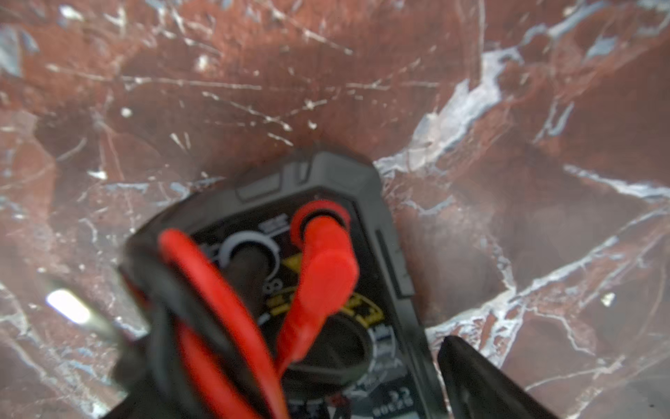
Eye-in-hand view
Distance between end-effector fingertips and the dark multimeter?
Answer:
2.8cm
